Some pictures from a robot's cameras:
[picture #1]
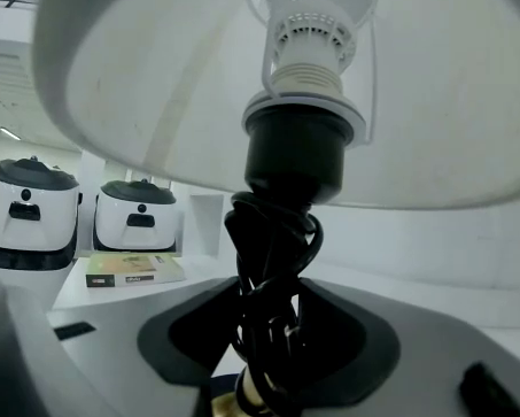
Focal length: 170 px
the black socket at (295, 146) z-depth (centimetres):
8
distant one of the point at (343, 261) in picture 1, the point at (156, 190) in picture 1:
point at (156, 190) in picture 1
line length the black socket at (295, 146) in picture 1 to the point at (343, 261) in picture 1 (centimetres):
46
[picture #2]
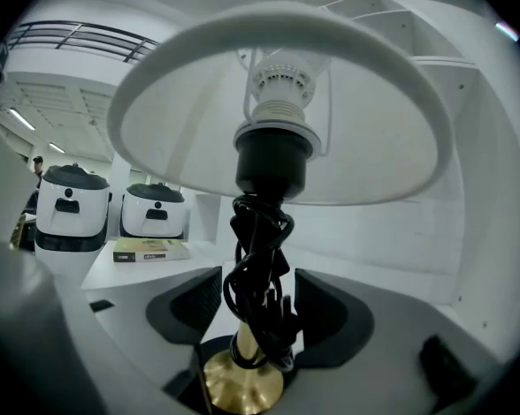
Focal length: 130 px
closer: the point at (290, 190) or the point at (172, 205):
point at (290, 190)
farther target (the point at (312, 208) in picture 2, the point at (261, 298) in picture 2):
point at (312, 208) in picture 2
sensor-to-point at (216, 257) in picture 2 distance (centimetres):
42
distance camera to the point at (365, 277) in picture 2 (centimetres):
31
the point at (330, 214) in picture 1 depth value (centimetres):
48
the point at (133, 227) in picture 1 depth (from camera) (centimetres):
93
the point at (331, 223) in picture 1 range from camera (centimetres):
48
